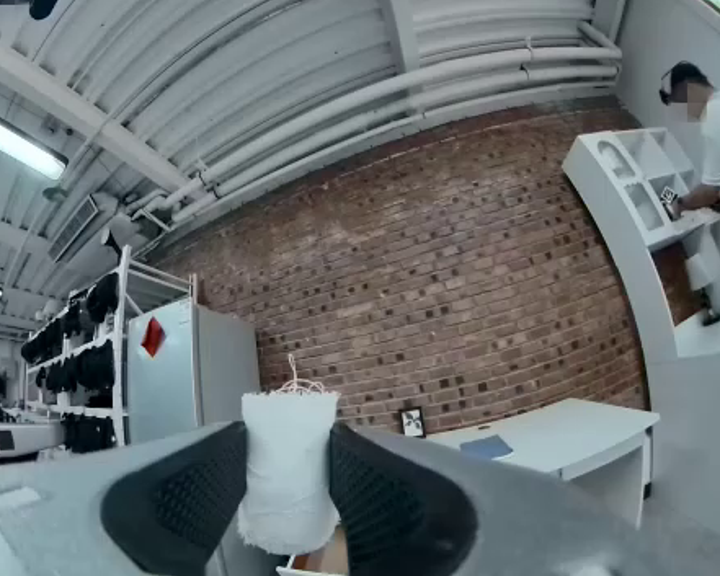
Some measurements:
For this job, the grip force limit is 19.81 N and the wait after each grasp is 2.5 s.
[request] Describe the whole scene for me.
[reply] A gripper with black textured fingers holds a small white cloth item with frayed edges in a large indoor room. Behind it are a brick wall, a white desk, a pale cabinet with a red diamond on it, and racks of dark items. A person in a white top stands by white shelving on the right, under a white ceiling with pipes.
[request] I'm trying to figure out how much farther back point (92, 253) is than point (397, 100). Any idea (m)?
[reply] Approximately 0.22 metres.
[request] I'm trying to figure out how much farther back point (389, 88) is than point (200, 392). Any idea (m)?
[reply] Approximately 0.47 metres.
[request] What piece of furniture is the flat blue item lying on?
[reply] A white desk.
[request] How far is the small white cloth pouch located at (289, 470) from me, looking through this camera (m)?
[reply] Approximately 0.08 metres.
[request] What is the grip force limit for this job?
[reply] The grip force limit is 19.81 N.
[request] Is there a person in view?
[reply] Yes, on the right.
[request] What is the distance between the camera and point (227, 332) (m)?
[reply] Approximately 1.11 metres.
